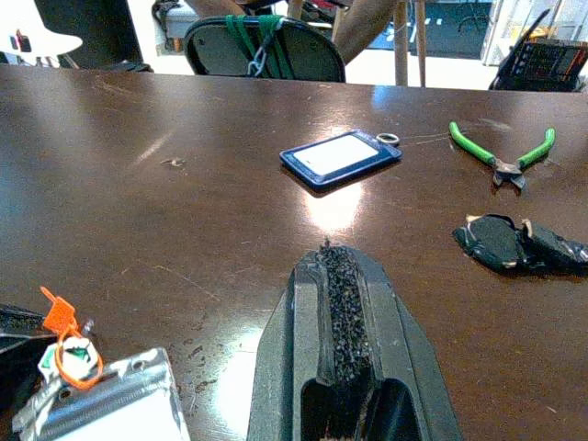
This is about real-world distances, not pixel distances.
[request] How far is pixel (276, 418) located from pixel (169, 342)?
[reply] 15.7 cm
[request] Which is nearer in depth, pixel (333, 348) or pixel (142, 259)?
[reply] pixel (333, 348)
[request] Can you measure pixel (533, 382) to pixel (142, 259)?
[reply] 24.2 cm
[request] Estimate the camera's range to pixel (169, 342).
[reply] 20.5 cm
